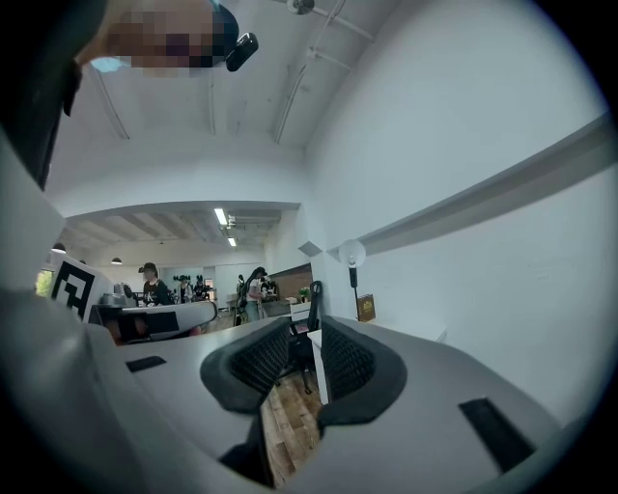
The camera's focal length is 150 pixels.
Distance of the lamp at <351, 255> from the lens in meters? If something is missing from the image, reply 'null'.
Approx. 0.77 m.
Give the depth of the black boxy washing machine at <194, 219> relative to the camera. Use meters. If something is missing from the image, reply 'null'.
null
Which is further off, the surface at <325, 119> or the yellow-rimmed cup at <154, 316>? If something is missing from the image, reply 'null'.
null
